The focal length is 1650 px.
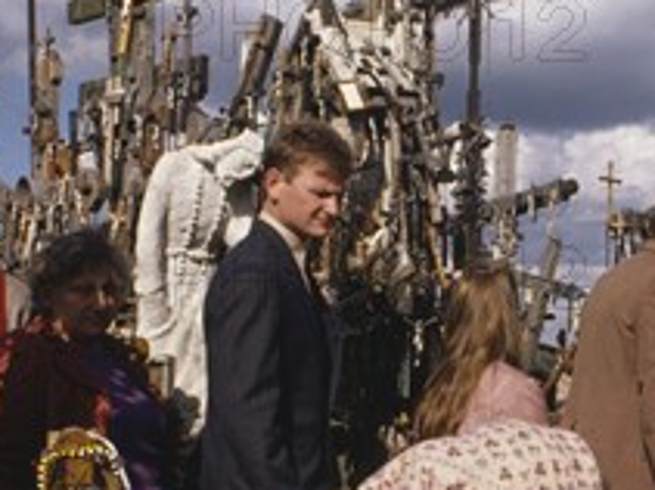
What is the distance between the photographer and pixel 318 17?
455 inches

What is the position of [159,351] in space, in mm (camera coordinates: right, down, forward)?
(-845, 546, 8450)

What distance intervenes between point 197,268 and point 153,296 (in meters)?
0.27

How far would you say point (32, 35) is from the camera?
17309mm

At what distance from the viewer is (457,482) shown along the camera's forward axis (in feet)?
6.94

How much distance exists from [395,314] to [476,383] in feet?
15.9

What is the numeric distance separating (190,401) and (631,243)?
11.6 meters

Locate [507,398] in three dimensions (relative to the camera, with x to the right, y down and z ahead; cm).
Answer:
(56, 48, 514)

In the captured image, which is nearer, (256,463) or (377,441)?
(256,463)

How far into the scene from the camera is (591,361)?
564 centimetres

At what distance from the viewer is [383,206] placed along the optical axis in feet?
35.8

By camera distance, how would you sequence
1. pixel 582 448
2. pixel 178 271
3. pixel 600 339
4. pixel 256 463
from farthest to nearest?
1. pixel 178 271
2. pixel 600 339
3. pixel 256 463
4. pixel 582 448

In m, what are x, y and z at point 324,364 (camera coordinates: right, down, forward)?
(-0.01, 0.36, 4.97)

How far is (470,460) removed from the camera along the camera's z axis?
7.01ft

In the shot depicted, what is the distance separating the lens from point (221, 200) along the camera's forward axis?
8.64m

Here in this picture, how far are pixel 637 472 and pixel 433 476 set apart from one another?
3562mm

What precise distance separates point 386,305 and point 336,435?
2.86ft

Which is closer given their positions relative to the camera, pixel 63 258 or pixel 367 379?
pixel 63 258

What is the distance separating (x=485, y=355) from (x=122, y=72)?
36.4 ft

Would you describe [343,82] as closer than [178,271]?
No

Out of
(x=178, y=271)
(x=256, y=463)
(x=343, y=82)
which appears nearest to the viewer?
(x=256, y=463)

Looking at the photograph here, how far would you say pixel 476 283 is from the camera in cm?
530

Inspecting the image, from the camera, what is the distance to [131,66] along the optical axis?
51.3 ft
